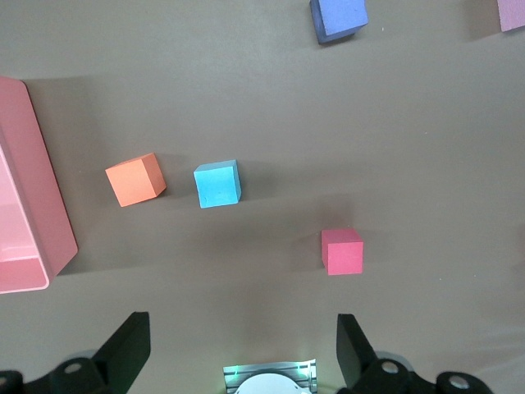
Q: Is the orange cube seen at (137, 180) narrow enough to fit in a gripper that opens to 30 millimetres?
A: No
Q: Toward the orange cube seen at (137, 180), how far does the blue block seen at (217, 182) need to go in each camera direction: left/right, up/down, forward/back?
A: Left by 122 millimetres, up by 4 millimetres and back by 4 millimetres
